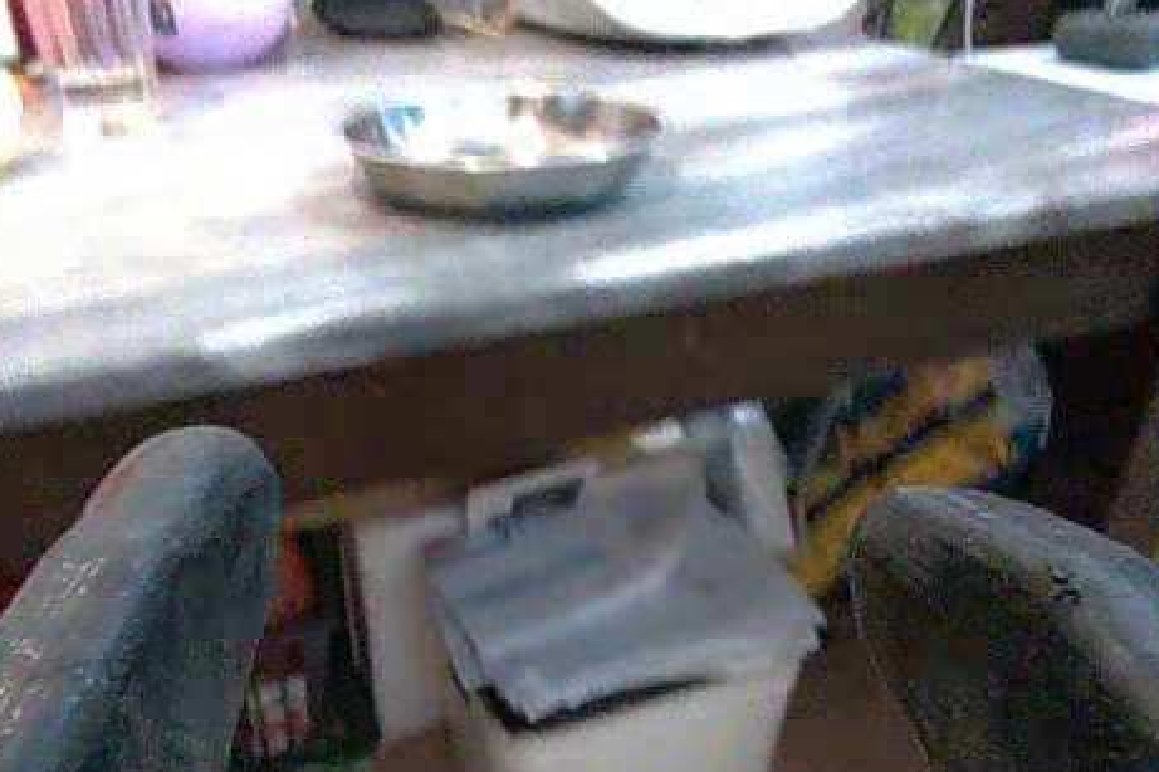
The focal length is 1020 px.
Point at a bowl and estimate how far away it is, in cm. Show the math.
Position in the image: (559, 174)
Endpoints: (353, 153), (649, 153)
Apparent span = 649 - 353 = 296 px
Actual span: about 13.1 cm
Distance from the camera = focal length * actual span / apparent span = 1020 * 13.1 / 296 = 45.1 cm
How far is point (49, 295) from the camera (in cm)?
39.8
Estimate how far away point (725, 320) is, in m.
0.435
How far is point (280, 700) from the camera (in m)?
1.045
